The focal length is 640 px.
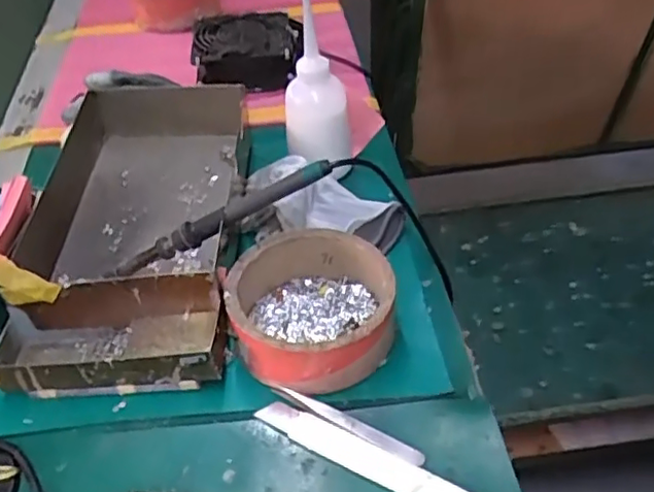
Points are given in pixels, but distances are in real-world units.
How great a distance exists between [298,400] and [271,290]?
115 millimetres

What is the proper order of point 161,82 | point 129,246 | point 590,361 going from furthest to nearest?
point 590,361 > point 161,82 > point 129,246

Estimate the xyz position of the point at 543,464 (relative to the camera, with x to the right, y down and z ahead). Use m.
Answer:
(0.374, 0.378, 1.114)

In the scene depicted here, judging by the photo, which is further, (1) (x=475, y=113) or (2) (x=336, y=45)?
(1) (x=475, y=113)

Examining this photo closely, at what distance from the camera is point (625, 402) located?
107.2 cm

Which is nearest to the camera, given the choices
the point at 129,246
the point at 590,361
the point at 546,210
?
the point at 129,246

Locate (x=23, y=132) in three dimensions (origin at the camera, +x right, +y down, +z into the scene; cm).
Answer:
(-34.6, -12.9, 72.5)

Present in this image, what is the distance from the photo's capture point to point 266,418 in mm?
449

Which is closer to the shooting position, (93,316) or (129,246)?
(93,316)

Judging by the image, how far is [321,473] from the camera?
0.42 meters

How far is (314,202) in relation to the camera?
1.948 ft

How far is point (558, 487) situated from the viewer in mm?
1102

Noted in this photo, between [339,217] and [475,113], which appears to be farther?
[475,113]

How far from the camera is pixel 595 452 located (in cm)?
111.3

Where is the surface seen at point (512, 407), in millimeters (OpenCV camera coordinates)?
(309, 269, 1073)

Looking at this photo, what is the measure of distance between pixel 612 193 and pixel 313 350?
1230mm

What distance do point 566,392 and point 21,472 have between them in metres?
0.90

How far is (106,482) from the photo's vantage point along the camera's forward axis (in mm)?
419

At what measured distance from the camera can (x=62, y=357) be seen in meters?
0.49

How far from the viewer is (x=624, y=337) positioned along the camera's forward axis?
116.4 cm

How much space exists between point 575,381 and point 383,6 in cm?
70.3

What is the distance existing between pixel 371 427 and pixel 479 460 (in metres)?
0.07

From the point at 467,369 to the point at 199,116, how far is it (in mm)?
378
